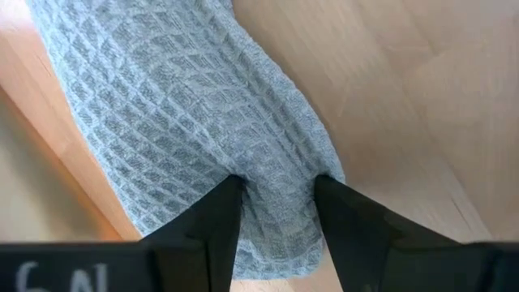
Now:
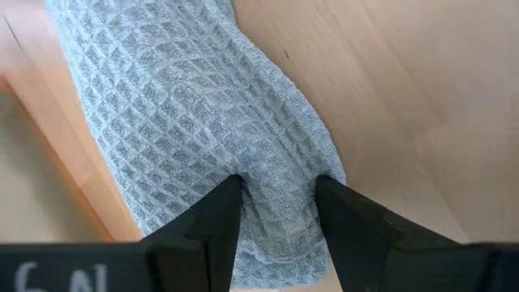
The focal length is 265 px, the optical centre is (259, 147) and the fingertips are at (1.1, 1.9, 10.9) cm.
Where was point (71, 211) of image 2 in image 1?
[52, 182]
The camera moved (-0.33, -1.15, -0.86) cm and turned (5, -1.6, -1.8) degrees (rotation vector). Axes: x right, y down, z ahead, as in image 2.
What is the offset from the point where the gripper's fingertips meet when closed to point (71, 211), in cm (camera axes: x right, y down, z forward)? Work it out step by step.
Same point in image 1: (52, 182)
Lens distortion: small
Without the rotation = (52, 182) rotated by (-5, 1.6, 1.8) degrees = (60, 198)
Disparity in y = 198 - 211 = -13 px
Pixels from centre = 198 - 147 = 51 px
Depth = (focal length * move down - pixels from centre * move ahead) / disparity = (265 * (-1.15) - 51 * (-0.86)) / (-13) = (-304.75 - (-43.86)) / (-13) = -260.89 / (-13) = 20.1 cm
Right of the camera = (x - centre x) * depth / focal length = (71 - 259) * 20.1 / 265 = -14.3 cm
Down from the camera = (y - centre y) * depth / focal length = (211 - 147) * 20.1 / 265 = 4.9 cm
Offset = (right, down, depth) - fingertips = (-14.3, 4.9, 20.1) - (1.1, 1.9, 10.9) = (-15.4, 3.0, 9.2) cm
If I closed now, would that point be between the fingertips? no
